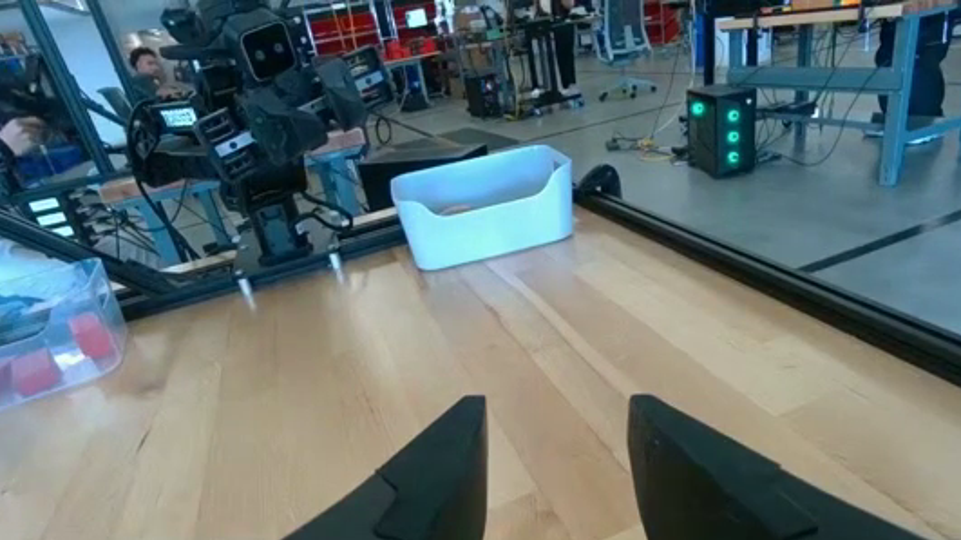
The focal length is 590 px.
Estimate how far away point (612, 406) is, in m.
0.377
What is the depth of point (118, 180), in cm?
176.6
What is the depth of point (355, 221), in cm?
82.6
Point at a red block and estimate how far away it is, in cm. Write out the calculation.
Position in the image: (93, 337)
Edge pixels: (81, 313), (103, 357)
Size in the image = sqrt((103 - 81)^2 + (357 - 313)^2) = 49 px
Physical size ≈ 4.5 cm
Depth = focal length * physical size / size in the image = 590 * 4.5 / 49 = 54.2 cm
